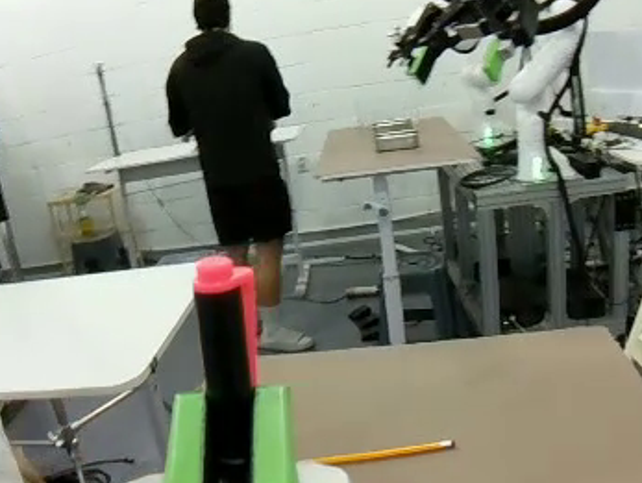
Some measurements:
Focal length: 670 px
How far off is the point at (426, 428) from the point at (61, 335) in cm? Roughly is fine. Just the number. 74
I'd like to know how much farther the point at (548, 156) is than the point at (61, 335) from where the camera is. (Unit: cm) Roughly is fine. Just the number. 125
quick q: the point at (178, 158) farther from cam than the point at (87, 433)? Yep
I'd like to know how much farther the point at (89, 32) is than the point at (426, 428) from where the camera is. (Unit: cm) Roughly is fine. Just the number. 336
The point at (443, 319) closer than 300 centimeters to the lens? Yep
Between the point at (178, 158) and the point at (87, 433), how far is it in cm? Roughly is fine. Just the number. 155
